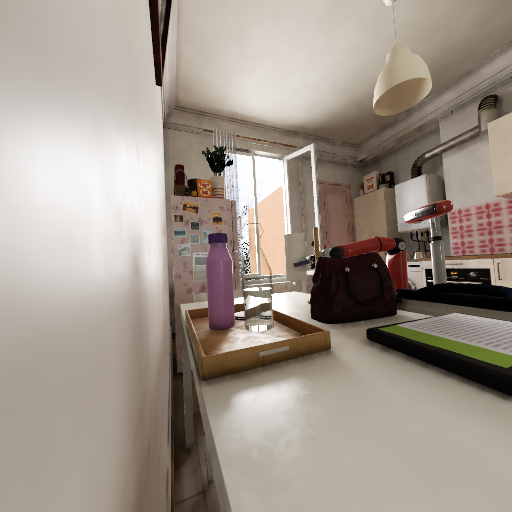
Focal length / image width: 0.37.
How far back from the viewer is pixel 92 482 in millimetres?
113

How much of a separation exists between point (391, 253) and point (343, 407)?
42.69 inches

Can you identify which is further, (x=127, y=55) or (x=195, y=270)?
(x=195, y=270)

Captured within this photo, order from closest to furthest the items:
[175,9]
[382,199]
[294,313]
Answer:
[294,313] → [175,9] → [382,199]

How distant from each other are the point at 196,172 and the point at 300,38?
1904 mm

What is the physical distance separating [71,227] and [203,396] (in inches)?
12.46

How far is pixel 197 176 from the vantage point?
3109 millimetres

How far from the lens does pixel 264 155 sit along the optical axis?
11.809ft

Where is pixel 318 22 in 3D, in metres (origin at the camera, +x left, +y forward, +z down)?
(-0.586, 1.980, -2.188)

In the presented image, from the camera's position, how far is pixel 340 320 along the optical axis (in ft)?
2.129

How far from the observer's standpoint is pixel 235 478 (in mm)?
194

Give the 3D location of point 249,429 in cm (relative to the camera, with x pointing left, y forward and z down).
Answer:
(0.8, 25.1, 20.6)

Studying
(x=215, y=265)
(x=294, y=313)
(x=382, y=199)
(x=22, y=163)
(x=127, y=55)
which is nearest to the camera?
(x=22, y=163)

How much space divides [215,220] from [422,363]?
6.114 feet

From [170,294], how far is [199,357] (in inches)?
107.51

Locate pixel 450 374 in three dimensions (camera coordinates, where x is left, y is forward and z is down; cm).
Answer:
(-31.6, 34.4, 19.3)

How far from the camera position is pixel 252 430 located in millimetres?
249

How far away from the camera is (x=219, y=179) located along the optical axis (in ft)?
6.895

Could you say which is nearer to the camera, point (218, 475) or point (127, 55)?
point (218, 475)

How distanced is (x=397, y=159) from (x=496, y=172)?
5.523 ft

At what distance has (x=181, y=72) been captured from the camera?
2.410 meters

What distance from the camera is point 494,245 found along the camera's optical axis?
2533mm

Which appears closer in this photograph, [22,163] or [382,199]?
[22,163]
